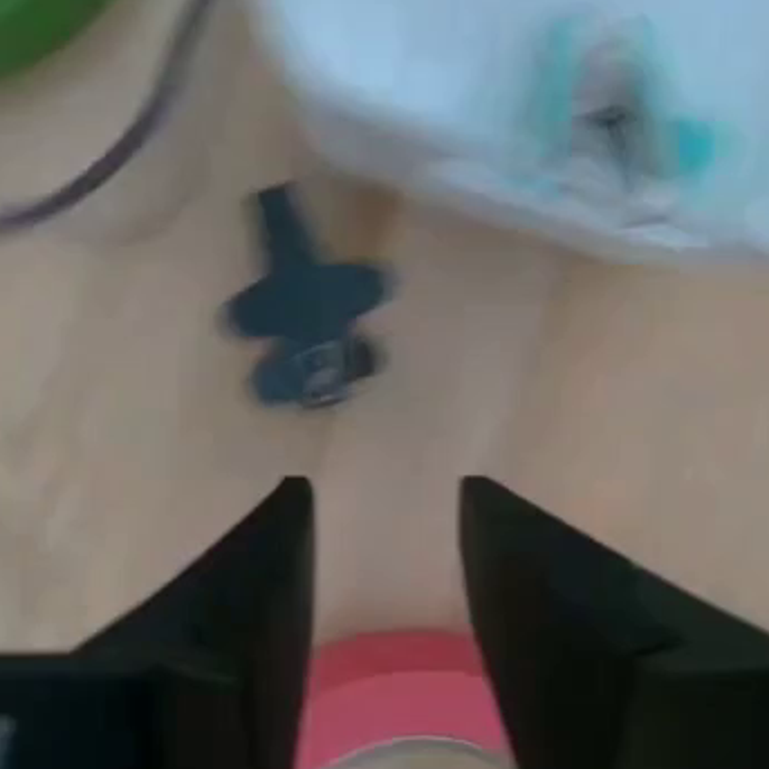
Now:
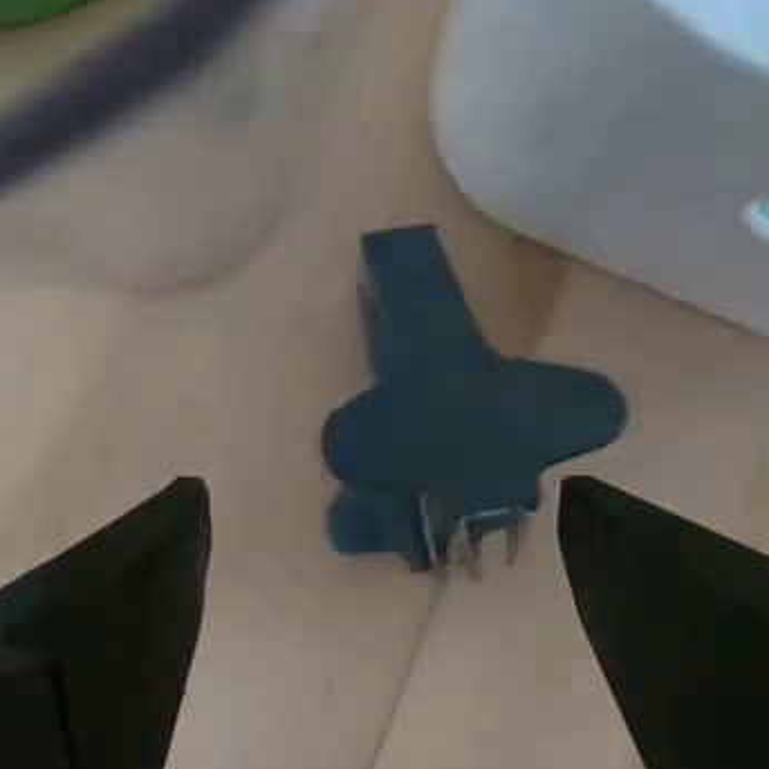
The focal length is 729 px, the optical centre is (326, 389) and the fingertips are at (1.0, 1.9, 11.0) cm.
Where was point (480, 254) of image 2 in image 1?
[333, 196]
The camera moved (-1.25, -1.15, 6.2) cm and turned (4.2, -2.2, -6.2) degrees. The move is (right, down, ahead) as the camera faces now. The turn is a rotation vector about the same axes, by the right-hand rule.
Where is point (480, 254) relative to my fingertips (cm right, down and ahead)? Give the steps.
Match in image 1: (333, 196)
Lens distortion: small
Corrected for the turn = (333, 196) rotated by (-4.2, 2.2, 6.2) degrees = (378, 255)
Parallax in x = 378 − 480 = -102 px
Pixels from centre = 378 − 326 = 52 px
Depth = (focal length × move right − pixels from centre × move ahead) / parallax = (729 × (-1.25) − 52 × 6.2) / (-102) = (-911.25 − 322.4) / (-102) = -1233.65 / (-102) = 12.1 cm
Right of the camera = (x − centre x) × depth / focal length = (480 − 326) × 12.1 / 729 = 2.6 cm
Down from the camera = (y − centre y) × depth / focal length = (254 − 389) × 12.1 / 729 = -2.2 cm
From the fingertips = (right, down, depth) − fingertips = (2.6, -2.2, 12.1) − (1.0, 1.9, 11.0) = (1.6, -4.1, 1.1) cm
Between the fingers? no
